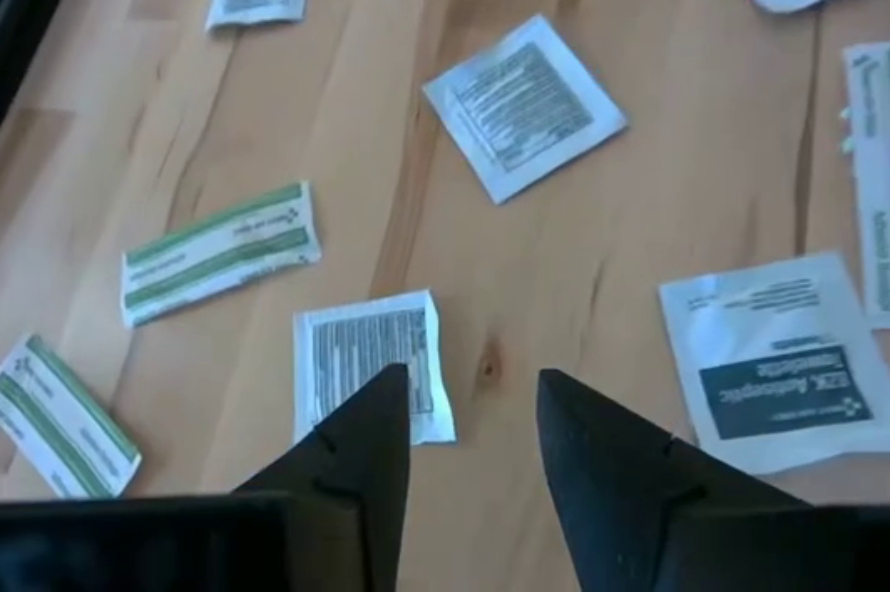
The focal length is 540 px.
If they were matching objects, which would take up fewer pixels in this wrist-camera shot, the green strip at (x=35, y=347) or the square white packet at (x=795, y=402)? The green strip
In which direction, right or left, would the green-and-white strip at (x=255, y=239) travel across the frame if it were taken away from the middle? Left
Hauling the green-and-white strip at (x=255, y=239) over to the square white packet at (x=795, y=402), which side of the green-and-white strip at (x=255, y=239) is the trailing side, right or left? Left
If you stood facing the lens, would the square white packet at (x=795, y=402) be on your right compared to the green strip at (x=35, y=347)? No
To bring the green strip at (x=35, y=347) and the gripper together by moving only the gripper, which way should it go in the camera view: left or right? Left
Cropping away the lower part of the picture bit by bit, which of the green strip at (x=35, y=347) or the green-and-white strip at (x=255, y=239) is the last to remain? The green-and-white strip
